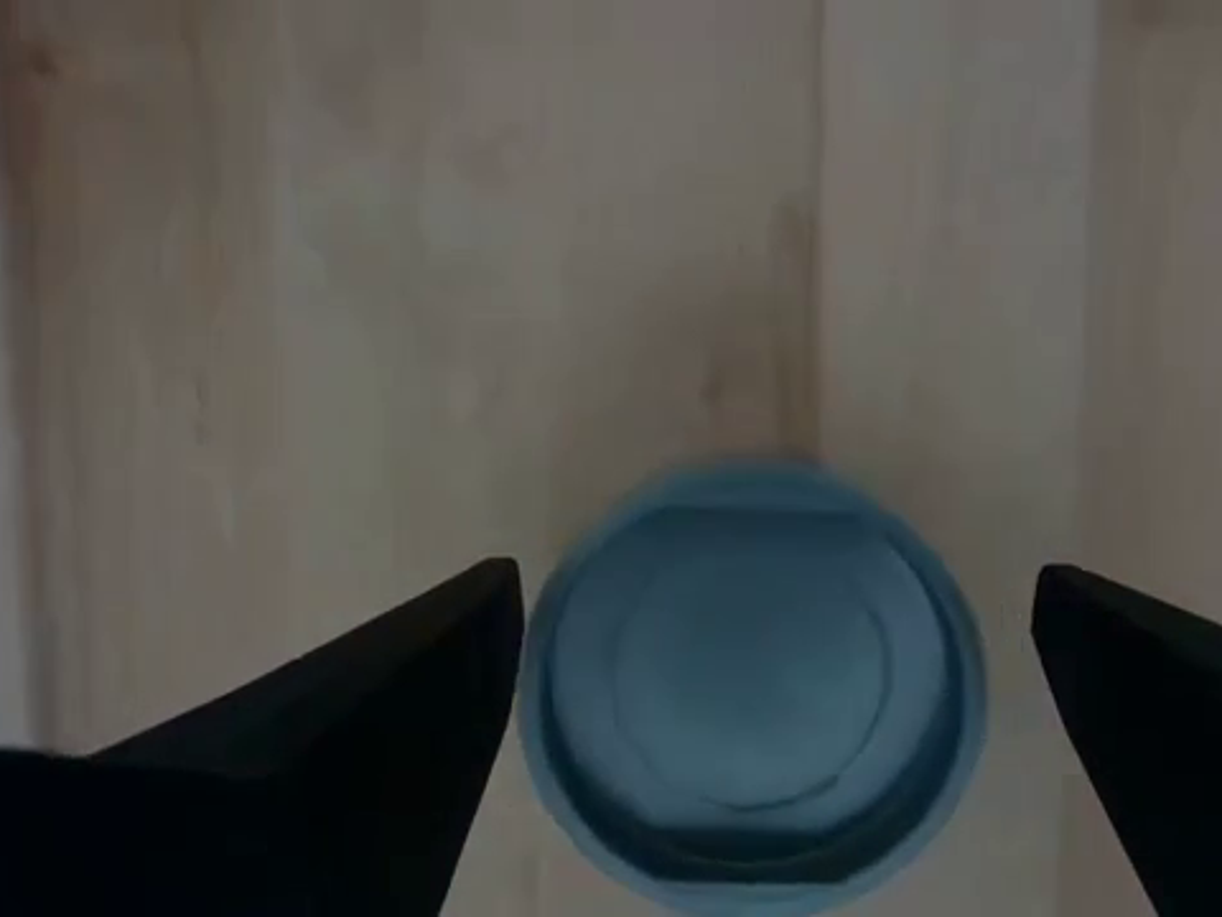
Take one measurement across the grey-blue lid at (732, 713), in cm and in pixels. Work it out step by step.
Actual span ≈ 6.6 cm
Endpoints: (589, 857), (913, 532)
Span in the image = sqrt((913 - 589)^2 + (857 - 532)^2) = 459 px
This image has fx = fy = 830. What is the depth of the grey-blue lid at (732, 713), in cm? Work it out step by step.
Distance = focal length * actual span / span in the image = 830 * 6.6 / 459 = 11.9 cm
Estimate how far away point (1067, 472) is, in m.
0.147
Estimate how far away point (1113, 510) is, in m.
0.147
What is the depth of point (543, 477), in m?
0.144
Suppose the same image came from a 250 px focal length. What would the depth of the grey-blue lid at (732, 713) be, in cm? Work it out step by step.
Distance = focal length * actual span / span in the image = 250 * 6.6 / 459 = 3.6 cm
